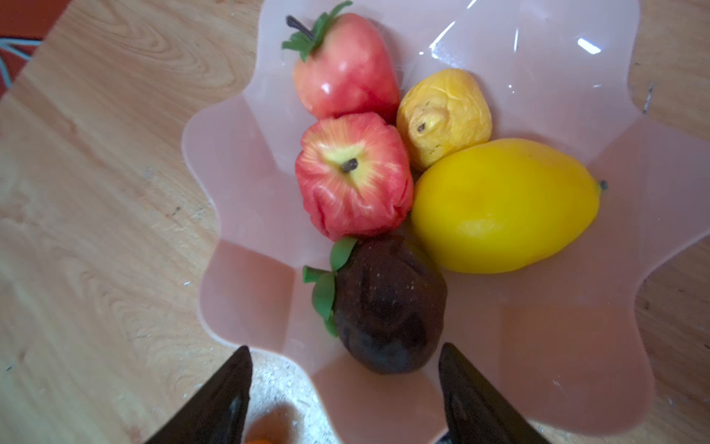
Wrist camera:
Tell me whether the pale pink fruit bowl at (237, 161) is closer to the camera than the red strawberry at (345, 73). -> No
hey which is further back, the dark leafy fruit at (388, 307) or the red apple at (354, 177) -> red apple
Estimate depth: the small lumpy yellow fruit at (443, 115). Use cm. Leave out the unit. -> 13.2
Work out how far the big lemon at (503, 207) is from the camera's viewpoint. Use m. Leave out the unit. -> 0.110
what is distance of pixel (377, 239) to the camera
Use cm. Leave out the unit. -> 12.4
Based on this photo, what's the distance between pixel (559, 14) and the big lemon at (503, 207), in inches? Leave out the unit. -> 4.5
